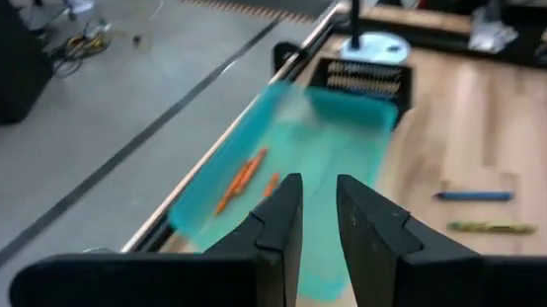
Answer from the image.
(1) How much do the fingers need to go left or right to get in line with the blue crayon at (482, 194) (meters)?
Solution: 0.220 meters to the right or so.
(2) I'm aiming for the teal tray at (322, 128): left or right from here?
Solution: Hmm, right.
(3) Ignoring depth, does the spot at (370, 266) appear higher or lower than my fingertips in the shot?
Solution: The spot at (370, 266) is lower in the shot.
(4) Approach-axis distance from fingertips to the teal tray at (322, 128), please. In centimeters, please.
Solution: Around 36.3 centimeters to go.
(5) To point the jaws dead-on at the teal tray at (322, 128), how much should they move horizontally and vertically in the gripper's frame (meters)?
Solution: It's 0.036 meters to the right and 0.106 meters down in the gripper's frame.
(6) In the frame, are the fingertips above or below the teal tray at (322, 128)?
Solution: In the frame, the fingertips are below the teal tray at (322, 128).
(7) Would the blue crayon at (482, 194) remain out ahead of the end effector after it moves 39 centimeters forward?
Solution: no
